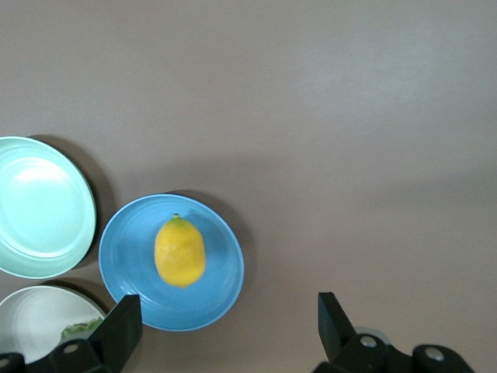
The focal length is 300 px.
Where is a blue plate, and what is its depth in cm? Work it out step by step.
Location: (172, 308)
Edges: (114, 216), (230, 307)
Apparent size = √((230 − 114)² + (307 − 216)²) = 147 px
Real size ≈ 19.3 cm
Depth = focal length × real size / apparent size = 300 × 19.3 / 147 = 39.4 cm
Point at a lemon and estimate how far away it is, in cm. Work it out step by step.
Location: (180, 250)
Edges: (180, 217), (180, 287)
Apparent size = 287 − 217 = 70 px
Real size ≈ 8.5 cm
Depth = focal length × real size / apparent size = 300 × 8.5 / 70 = 36.4 cm
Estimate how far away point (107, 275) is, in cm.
40.7
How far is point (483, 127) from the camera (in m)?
0.35
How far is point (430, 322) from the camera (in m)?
0.41
